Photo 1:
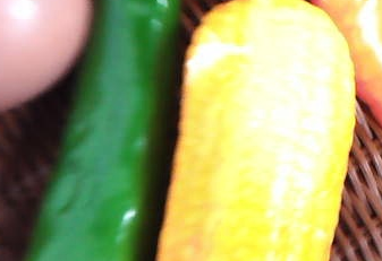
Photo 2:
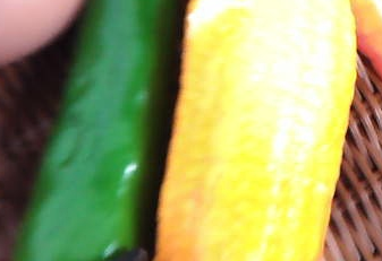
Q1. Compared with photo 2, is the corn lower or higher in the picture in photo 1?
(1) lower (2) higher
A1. 1

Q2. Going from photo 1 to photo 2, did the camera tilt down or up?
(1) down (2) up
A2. 1

